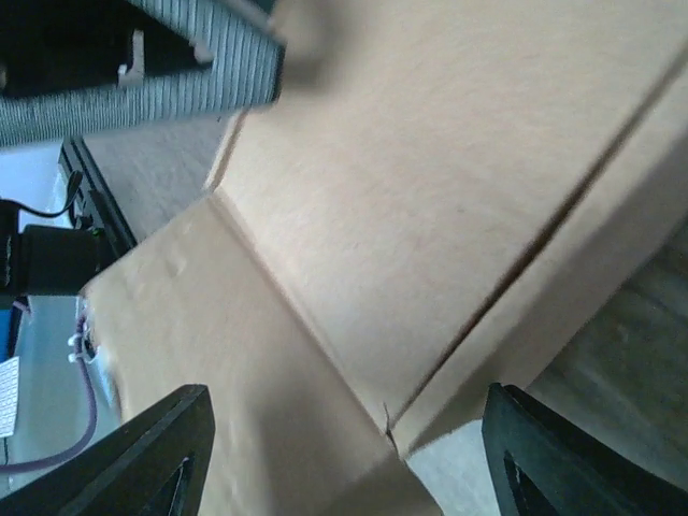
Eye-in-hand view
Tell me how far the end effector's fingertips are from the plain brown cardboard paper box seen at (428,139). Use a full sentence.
Measured from the fingertips, the plain brown cardboard paper box seen at (428,139) is 62 mm away.
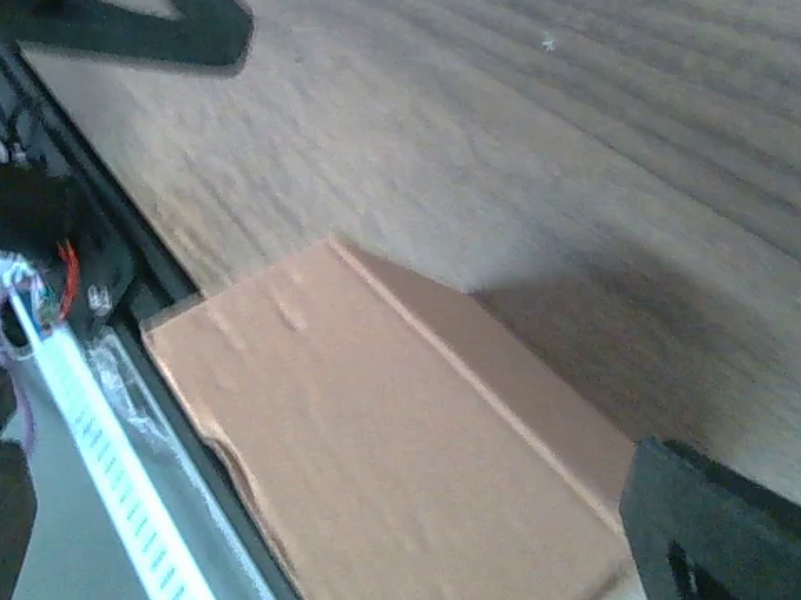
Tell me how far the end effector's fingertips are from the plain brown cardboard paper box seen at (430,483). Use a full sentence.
Measured from the fingertips, the plain brown cardboard paper box seen at (430,483) is 53 mm away.
